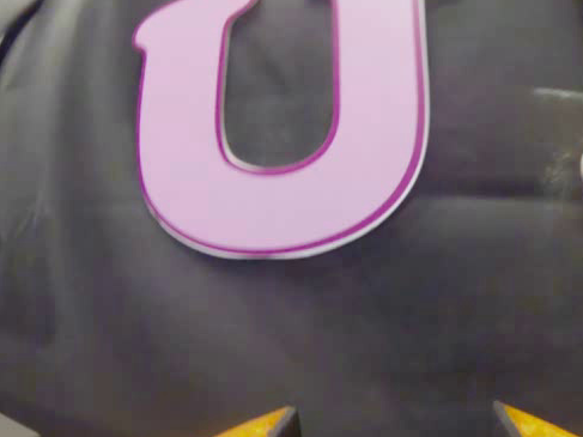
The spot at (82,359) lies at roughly 37 cm from the camera.
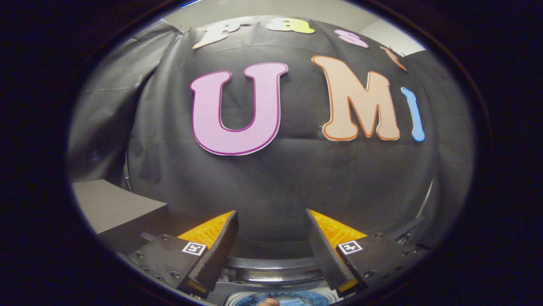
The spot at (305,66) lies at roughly 33 cm from the camera.
